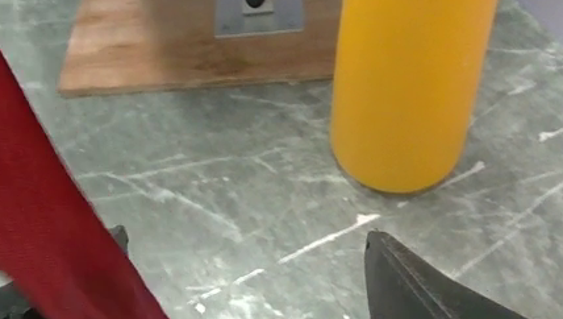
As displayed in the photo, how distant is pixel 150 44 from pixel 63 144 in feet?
0.489

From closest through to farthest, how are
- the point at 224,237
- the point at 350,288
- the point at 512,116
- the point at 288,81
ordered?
the point at 350,288, the point at 224,237, the point at 512,116, the point at 288,81

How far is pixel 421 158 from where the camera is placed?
0.477 meters

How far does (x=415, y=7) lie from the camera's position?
349mm

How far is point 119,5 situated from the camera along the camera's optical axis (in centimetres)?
68.3

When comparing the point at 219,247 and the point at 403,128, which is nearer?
the point at 403,128

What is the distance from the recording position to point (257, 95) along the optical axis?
1.978ft

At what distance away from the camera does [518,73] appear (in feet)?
1.945

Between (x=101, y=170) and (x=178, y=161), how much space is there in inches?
3.04

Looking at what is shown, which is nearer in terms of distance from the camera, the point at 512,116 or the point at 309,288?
the point at 309,288

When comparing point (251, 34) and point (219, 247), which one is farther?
point (251, 34)

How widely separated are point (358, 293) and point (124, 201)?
0.777ft

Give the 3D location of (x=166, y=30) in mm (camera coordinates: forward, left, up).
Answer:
(653, 132, 146)

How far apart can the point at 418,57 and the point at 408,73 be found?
17mm

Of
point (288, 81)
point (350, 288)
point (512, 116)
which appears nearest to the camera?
point (350, 288)

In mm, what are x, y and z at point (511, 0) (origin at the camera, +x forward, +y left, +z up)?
(654, -259, 179)

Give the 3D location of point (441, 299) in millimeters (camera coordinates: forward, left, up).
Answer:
(96, -27, -23)

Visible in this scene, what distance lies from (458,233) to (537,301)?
0.081 meters

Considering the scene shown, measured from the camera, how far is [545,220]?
0.500 m

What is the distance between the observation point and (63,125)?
60.2cm

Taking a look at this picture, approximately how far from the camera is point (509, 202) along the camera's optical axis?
0.512 meters

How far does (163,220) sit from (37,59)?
28.0 cm

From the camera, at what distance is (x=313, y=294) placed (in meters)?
0.478
